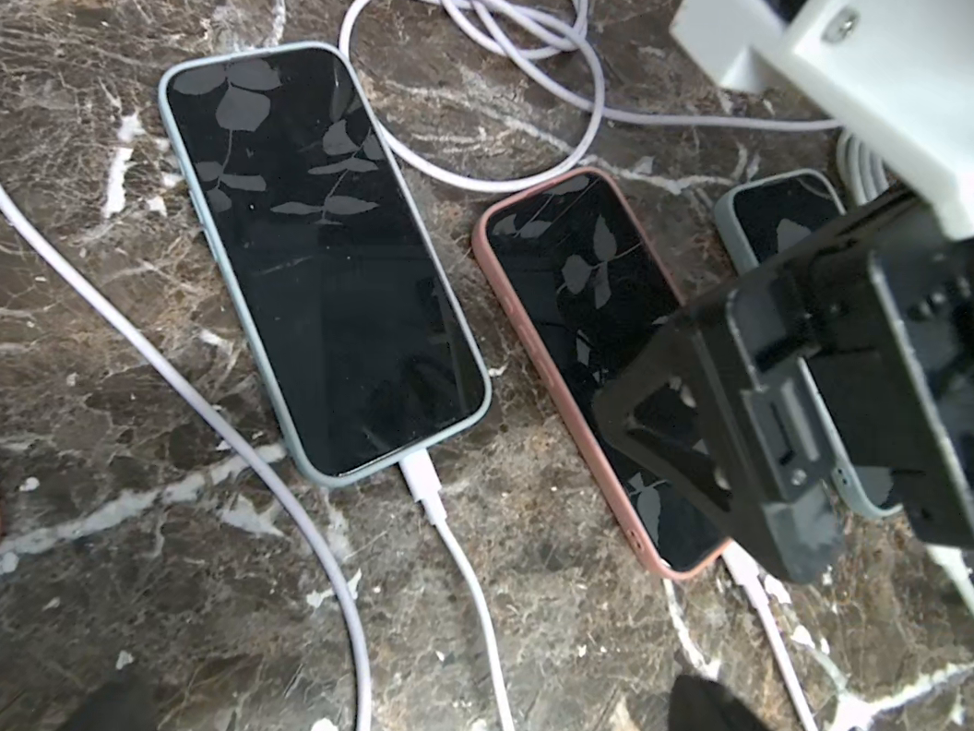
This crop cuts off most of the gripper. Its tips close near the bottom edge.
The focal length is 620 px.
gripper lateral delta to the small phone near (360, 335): 0.017 m to the left.
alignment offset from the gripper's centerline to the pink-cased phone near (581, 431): 0.064 m to the right / 0.039 m down.
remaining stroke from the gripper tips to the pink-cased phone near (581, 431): 0.131 m.
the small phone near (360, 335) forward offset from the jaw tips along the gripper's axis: 0.132 m.
